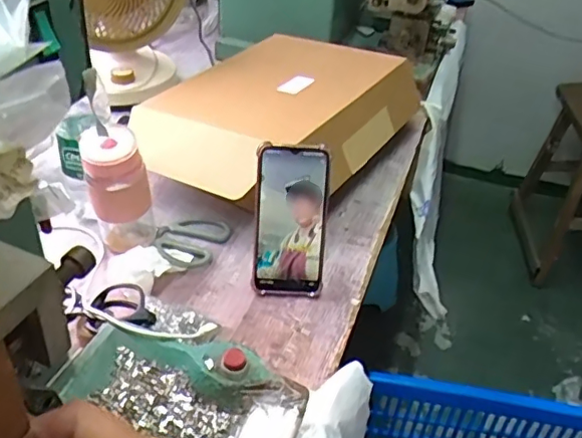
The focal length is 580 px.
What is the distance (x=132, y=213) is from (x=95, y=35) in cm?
45.7

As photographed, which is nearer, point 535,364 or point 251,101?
point 251,101

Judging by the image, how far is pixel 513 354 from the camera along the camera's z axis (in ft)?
5.383

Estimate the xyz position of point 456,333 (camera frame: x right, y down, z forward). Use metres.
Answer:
(0.471, 0.325, 1.646)

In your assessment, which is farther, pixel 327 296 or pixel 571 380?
pixel 571 380

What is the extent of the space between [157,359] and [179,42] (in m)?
0.891

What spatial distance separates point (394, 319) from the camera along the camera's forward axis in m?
1.656

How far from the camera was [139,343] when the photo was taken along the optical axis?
505 mm

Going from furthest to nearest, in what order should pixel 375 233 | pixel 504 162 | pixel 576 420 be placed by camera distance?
pixel 504 162 → pixel 576 420 → pixel 375 233

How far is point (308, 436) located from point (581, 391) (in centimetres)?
122.1

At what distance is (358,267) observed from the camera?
70.8 cm

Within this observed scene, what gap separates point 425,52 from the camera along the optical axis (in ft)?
3.797

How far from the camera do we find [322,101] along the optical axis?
106.8cm

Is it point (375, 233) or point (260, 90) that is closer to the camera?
point (375, 233)

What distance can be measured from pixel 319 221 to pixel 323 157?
0.230 ft

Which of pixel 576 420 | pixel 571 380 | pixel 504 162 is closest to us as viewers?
pixel 576 420

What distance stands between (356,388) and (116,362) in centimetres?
22.9

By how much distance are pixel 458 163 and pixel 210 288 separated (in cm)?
185.7

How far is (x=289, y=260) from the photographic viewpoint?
2.131ft

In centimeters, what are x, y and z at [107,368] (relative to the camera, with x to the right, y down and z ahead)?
(-15.3, 12.4, 48.2)

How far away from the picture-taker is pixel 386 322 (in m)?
1.649

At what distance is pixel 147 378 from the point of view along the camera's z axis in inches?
18.92

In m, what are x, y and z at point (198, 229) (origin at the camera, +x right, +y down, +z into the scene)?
(-0.119, 0.014, 0.742)
